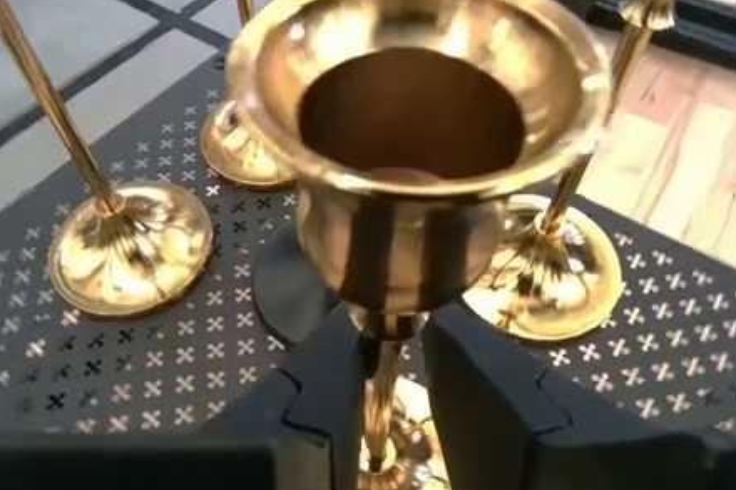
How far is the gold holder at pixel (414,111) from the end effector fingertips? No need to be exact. 4 centimetres
